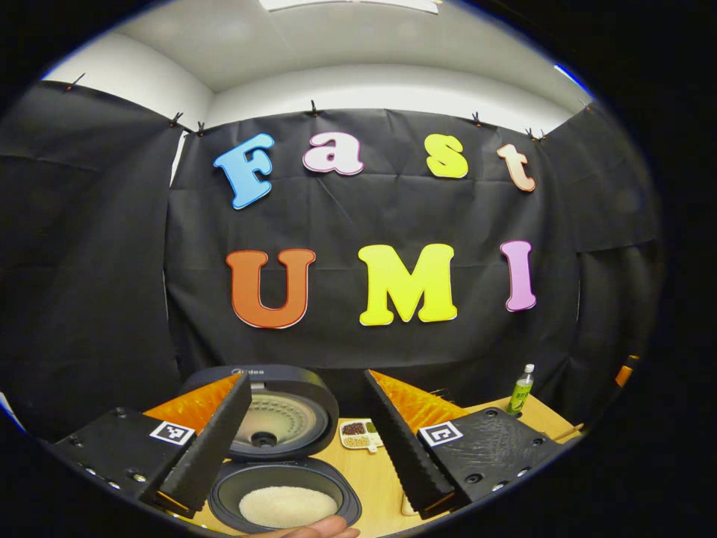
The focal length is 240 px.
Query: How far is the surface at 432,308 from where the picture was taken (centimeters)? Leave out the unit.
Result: 77.8
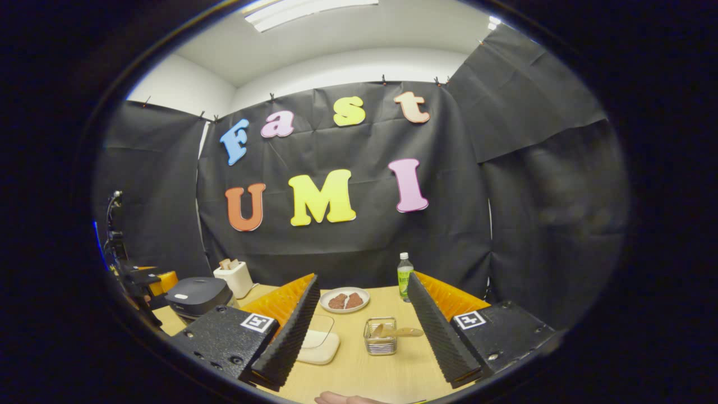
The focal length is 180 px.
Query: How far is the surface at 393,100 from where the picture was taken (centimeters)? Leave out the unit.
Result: 94.1
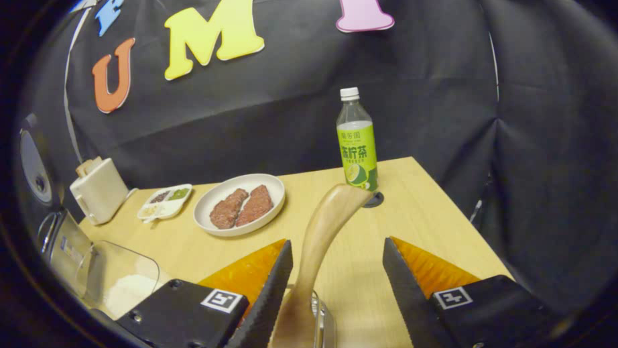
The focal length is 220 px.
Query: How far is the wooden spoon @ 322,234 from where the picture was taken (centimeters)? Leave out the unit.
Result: 14.3
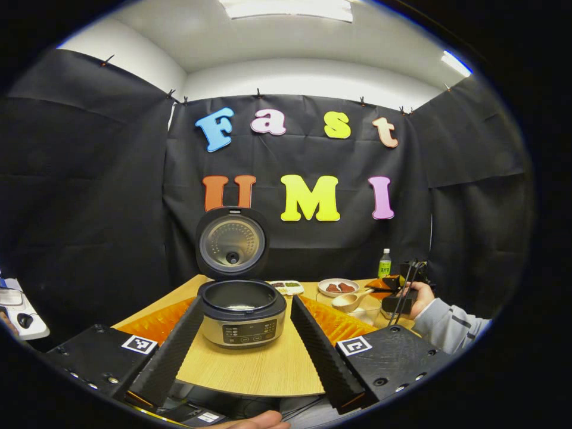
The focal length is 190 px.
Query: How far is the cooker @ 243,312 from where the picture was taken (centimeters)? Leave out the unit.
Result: 35.2
